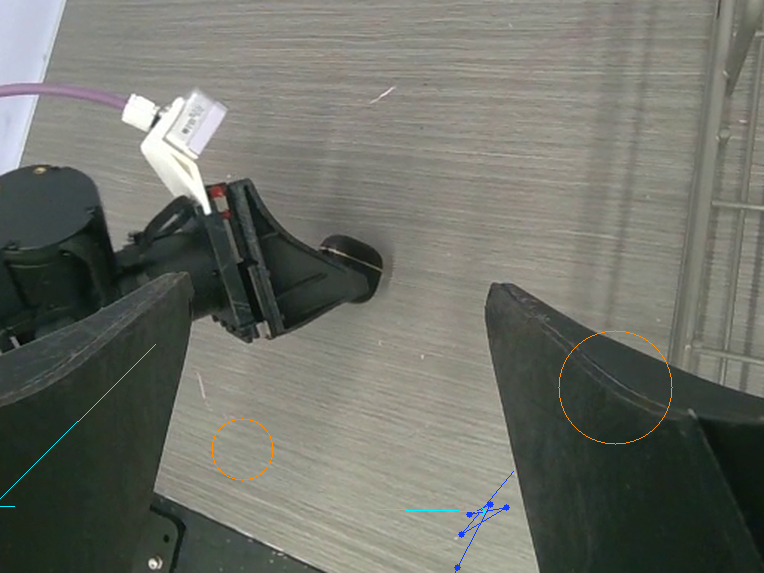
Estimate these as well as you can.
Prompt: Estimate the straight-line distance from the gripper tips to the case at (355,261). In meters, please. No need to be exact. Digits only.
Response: 0.27

